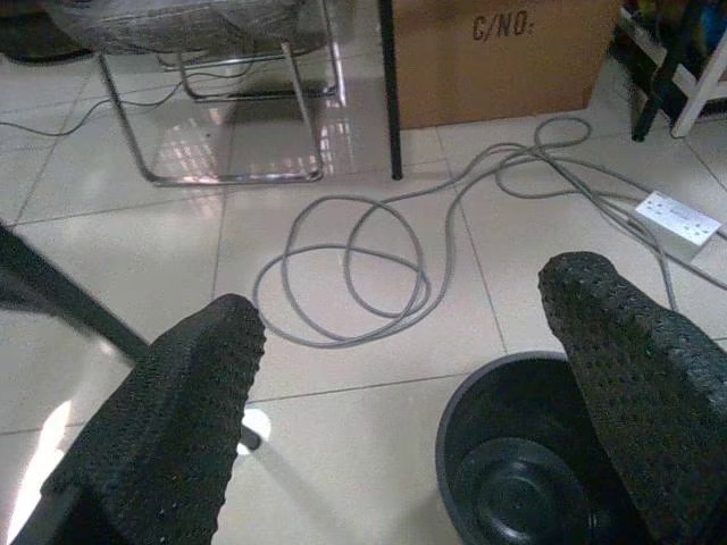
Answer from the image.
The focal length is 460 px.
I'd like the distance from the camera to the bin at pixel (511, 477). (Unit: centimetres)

69.9

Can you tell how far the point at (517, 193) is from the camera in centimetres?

102.8

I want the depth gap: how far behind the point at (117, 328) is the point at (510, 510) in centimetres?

24.2

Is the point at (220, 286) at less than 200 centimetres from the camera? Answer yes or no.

yes

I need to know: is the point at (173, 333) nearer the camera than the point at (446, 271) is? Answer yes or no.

yes

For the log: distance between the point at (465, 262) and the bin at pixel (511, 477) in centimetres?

40.8

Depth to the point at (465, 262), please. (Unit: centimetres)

93.8

